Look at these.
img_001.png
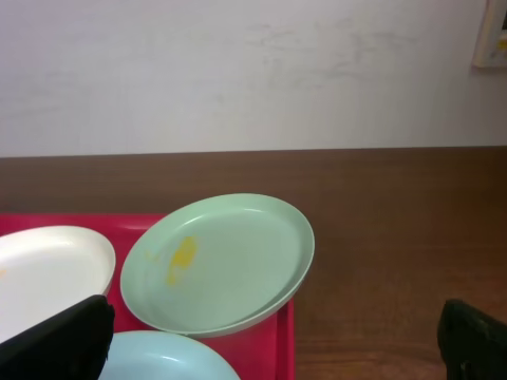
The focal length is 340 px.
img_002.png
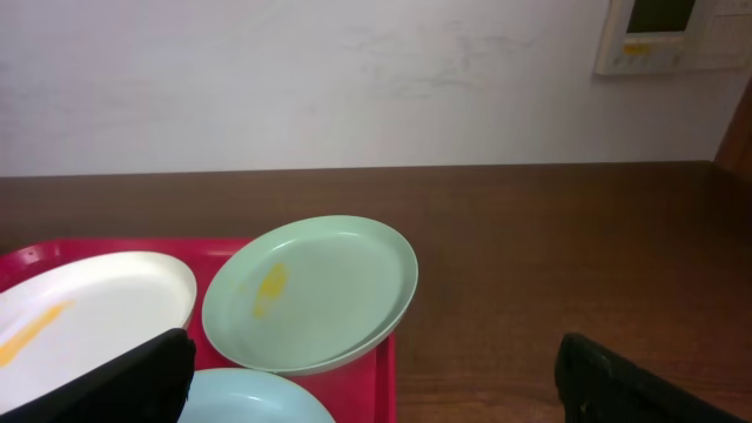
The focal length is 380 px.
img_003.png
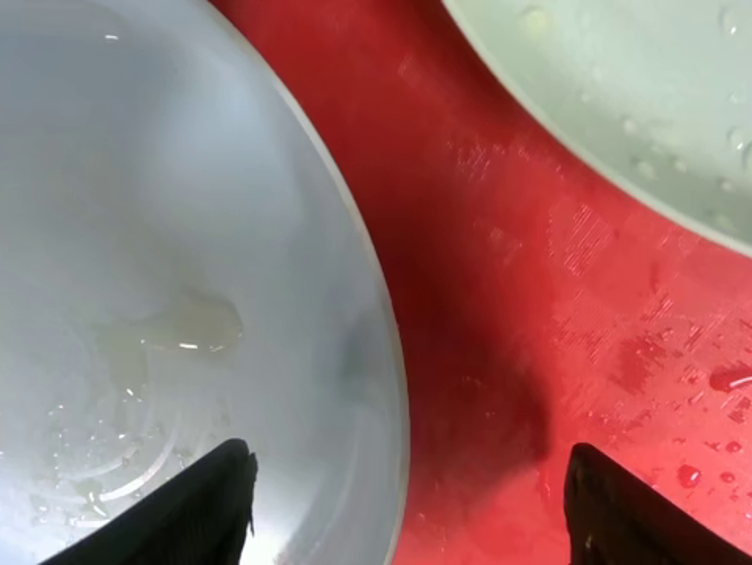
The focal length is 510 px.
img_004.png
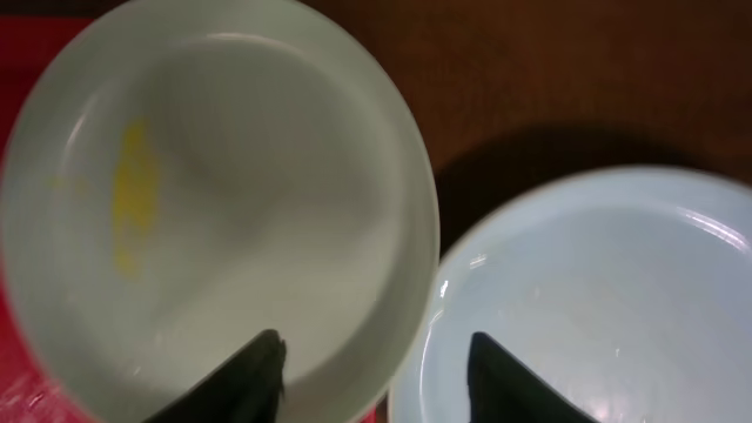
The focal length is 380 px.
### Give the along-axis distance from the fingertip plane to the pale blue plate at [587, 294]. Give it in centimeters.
around 6.8 centimeters

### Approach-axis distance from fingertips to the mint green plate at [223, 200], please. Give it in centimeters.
around 8.3 centimeters

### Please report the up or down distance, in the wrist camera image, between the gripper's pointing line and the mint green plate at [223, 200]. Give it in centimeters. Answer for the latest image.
0.5 centimeters up

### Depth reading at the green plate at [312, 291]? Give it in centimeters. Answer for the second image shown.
around 34.9 centimeters

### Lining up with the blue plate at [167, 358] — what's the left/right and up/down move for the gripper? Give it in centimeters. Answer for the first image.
8.0 centimeters to the left, then 15.1 centimeters down

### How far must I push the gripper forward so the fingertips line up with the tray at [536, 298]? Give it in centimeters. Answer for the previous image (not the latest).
around 1.9 centimeters

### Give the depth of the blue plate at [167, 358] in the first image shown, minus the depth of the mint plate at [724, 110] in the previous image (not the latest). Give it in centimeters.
17.2 centimeters

